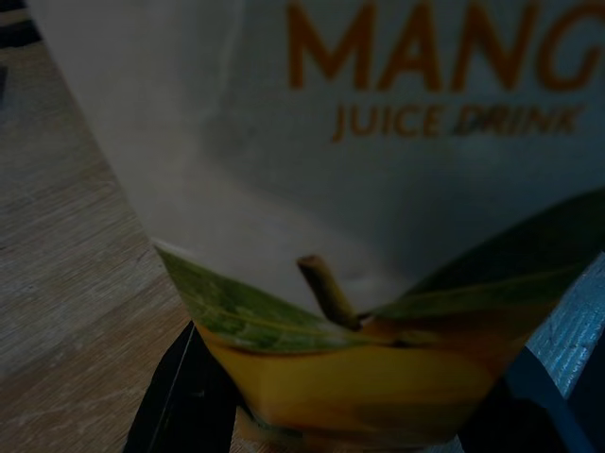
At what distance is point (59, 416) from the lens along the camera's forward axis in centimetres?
12.5

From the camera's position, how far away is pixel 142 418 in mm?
63

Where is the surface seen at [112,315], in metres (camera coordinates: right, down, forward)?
(-0.078, 0.038, 0.155)

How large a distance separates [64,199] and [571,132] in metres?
0.229

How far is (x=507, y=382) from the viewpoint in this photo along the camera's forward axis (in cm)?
6.8

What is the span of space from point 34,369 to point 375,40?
0.160m

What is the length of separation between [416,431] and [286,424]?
25 mm

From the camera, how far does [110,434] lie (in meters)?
0.122

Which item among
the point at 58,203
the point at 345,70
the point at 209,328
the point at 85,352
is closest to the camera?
the point at 345,70

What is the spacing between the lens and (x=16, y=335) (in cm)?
14.6

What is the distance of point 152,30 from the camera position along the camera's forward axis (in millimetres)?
39

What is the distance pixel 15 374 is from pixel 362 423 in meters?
0.131

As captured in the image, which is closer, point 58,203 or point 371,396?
point 371,396

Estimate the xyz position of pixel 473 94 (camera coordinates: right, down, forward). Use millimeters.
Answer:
(18, -13, 40)

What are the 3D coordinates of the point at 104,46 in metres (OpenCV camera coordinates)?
(-0.021, -0.018, 0.040)

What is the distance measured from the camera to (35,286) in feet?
0.538

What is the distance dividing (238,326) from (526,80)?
0.050 meters

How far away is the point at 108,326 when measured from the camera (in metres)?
0.151

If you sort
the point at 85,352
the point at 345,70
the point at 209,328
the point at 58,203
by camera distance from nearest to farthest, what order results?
the point at 345,70 → the point at 209,328 → the point at 85,352 → the point at 58,203

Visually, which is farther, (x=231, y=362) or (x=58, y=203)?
(x=58, y=203)

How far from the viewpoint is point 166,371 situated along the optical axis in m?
0.069

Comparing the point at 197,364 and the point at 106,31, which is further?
the point at 197,364

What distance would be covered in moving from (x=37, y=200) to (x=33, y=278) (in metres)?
0.058
